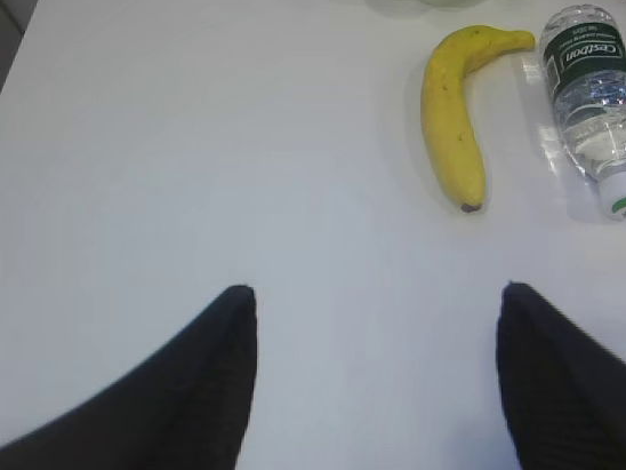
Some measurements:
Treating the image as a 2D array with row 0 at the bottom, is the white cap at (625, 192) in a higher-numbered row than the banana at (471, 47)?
No

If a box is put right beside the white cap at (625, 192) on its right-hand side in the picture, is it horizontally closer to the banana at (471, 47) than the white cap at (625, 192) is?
No

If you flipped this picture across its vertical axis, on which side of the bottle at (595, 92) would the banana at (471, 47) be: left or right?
Right

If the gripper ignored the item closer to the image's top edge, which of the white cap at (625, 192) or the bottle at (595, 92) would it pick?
The white cap

